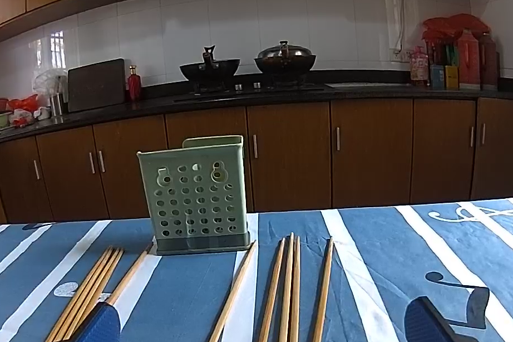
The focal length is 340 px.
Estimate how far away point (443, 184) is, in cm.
160.6
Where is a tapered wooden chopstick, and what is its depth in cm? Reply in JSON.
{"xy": [246, 260], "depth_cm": 41.9}
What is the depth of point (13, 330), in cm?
29.0
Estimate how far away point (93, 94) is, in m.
1.893
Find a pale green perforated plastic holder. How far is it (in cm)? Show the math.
Location: (194, 185)
Edges: (147, 198), (244, 192)
Apparent size = sqrt((244 - 147)**2 + (198 - 192)**2) = 97 px
Real size ~ 12.5 cm
Distance from the camera = focal length * real size / apparent size = 340 * 12.5 / 97 = 43.8 cm
